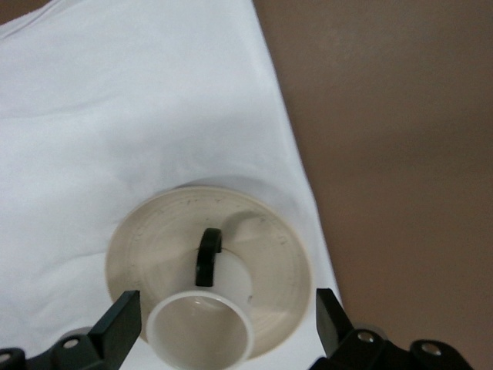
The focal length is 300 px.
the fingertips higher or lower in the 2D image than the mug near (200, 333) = Higher
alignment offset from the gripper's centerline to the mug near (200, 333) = Left by 4.1 cm and down by 12.2 cm
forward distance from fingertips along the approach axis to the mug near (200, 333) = 15.3 cm
